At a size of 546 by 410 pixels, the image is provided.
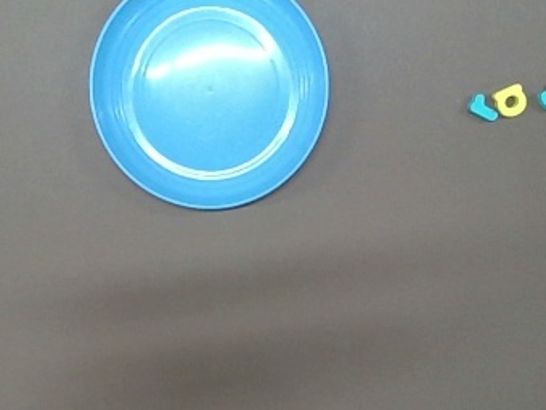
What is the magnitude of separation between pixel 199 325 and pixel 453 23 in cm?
34.4

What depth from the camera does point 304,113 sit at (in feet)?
1.76

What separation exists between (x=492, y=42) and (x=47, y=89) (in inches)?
15.13

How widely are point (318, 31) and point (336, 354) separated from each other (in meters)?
0.29

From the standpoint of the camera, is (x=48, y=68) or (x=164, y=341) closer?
(x=48, y=68)

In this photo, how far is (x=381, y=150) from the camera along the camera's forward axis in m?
0.56

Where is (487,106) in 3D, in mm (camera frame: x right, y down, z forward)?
(184, -84, 559)

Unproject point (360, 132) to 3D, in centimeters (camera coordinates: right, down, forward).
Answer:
(7.5, -6.2, 55.5)

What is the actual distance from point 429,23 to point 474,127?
0.10 m

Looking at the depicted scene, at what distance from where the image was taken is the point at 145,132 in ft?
1.75

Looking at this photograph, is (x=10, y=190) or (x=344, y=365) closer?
(x=10, y=190)

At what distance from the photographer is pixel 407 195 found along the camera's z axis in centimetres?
56.5

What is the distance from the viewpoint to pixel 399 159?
22.06 inches

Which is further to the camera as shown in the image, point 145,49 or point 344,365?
point 344,365

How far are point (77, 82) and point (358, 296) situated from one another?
313mm

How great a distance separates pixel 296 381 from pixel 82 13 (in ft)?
1.24

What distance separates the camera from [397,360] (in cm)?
58.2

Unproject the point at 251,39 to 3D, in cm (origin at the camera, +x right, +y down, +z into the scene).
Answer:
(-1.9, -13.9, 53.4)

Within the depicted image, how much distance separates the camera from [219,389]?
57.3 cm

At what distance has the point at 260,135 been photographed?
544mm

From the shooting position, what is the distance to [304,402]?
0.58m
